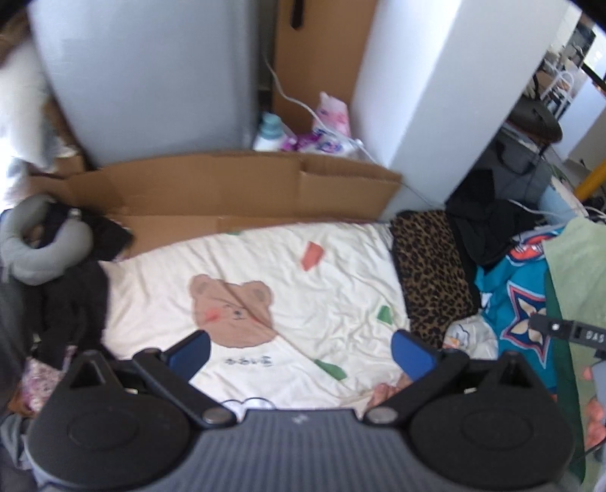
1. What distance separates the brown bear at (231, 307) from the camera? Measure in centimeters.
68.1
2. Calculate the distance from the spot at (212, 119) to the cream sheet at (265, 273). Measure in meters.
0.416
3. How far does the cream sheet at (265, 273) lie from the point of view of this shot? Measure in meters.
0.734
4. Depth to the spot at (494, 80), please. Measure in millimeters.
381
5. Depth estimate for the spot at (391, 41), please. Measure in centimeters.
50.3
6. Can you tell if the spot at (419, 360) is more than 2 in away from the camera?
Yes
